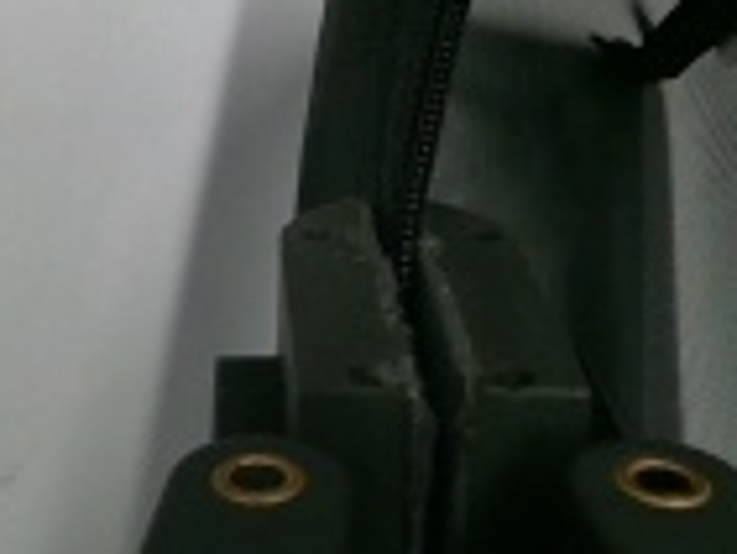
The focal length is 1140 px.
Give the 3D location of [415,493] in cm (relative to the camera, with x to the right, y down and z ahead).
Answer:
(0.3, 1.5, 8.3)

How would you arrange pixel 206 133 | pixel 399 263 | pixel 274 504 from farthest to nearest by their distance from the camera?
1. pixel 206 133
2. pixel 399 263
3. pixel 274 504

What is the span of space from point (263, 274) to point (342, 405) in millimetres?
100

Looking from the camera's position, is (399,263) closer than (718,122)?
Yes

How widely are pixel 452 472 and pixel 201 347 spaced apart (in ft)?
0.314

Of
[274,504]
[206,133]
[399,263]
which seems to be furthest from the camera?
[206,133]

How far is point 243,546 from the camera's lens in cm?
6.6

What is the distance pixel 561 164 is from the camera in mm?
195

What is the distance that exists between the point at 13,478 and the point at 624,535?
0.371 ft

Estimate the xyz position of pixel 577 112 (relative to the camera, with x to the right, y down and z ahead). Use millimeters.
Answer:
(36, -29, 200)

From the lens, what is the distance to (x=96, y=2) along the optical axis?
194mm

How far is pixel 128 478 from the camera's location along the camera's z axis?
163 millimetres

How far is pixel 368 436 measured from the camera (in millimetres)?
81

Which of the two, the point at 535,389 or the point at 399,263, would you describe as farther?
the point at 399,263

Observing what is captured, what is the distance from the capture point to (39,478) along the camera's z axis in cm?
16.0

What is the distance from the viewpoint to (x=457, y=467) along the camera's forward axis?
0.268ft

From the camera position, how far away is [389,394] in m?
0.081

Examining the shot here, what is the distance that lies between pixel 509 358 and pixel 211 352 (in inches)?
3.72

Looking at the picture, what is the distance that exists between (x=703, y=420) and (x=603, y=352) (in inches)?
0.72

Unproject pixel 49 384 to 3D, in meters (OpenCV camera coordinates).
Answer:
(-0.047, 0.016, 0.166)

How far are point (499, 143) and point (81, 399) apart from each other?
82 millimetres

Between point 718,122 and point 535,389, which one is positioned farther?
point 718,122

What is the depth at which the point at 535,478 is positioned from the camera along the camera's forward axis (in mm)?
81
